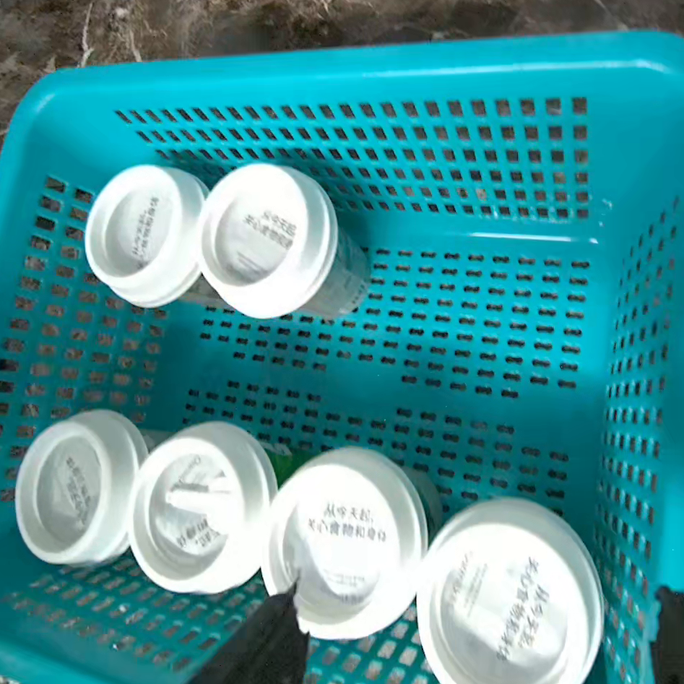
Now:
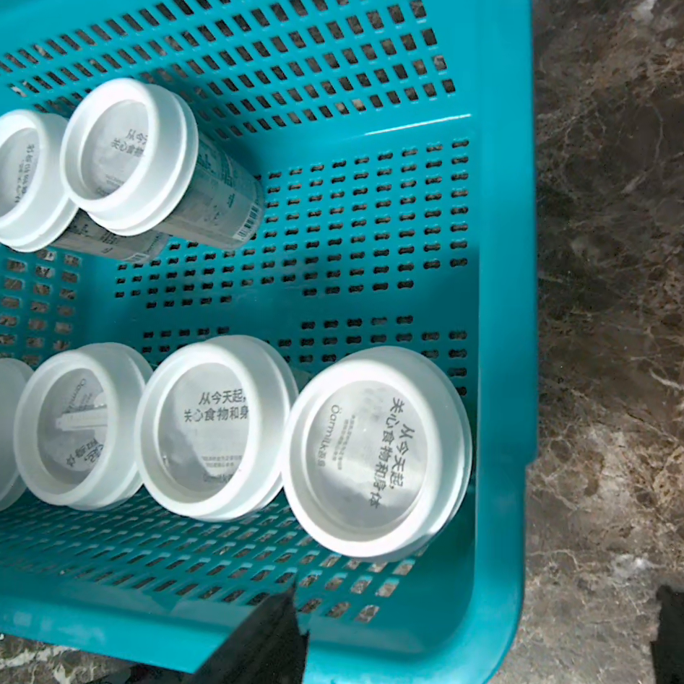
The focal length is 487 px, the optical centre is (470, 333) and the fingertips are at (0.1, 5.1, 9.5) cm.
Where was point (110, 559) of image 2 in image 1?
[200, 646]
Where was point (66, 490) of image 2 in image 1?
[177, 572]
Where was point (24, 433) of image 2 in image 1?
[139, 506]
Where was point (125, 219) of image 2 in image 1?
[259, 310]
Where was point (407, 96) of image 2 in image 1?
[537, 213]
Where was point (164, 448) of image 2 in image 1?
[286, 554]
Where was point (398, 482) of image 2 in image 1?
[528, 643]
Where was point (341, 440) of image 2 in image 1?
[472, 588]
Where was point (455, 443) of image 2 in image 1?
[593, 618]
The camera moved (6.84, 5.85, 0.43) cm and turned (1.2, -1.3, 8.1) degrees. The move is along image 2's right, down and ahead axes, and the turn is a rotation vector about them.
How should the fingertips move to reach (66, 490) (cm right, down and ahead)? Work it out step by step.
In image 1: (177, 572)
Lens distortion: small
With the camera's turn undone = (177, 572) rotated by (-1.2, 1.3, -8.1) degrees = (226, 620)
Parallax in x = 226 - 66 = 160 px
Pixels from centre = 226 - 470 = -244 px
Depth = (focal length · move right - pixels from centre · move ahead) / parallax = (487 · 6.84 - (-244) · 0.43) / 160 = (3331.08 - (-104.92)) / 160 = 3436 / 160 = 21.5 cm
Right of the camera ≈ -17.9 cm
Down from the camera ≈ 6.5 cm
Offset = (right, down, depth) - fingertips = (-17.9, 6.5, 21.5) - (0.1, 5.1, 9.5) = (-18.0, 1.4, 12.0) cm
If I closed now, would that point be between the fingertips? no
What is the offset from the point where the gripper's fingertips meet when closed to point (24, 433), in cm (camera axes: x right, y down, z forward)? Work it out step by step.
In image 1: (139, 506)
Lens distortion: small
With the camera's turn undone = (139, 506) rotated by (-1.2, 1.3, -8.1) degrees = (180, 559)
Parallax in x = 180 - 24 = 156 px
Pixels from centre = 180 - 470 = -290 px
Depth = (focal length · move right - pixels from centre · move ahead) / parallax = (487 · 6.84 - (-290) · 0.43) / 156 = (3331.08 - (-124.7)) / 156 = 3455.78 / 156 = 22.2 cm
Right of the camera ≈ -20.4 cm
Down from the camera ≈ 4.2 cm
Offset = (right, down, depth) - fingertips = (-20.4, 4.2, 22.2) - (0.1, 5.1, 9.5) = (-20.5, -0.9, 12.7) cm
If I closed now, would that point be between the fingertips? no
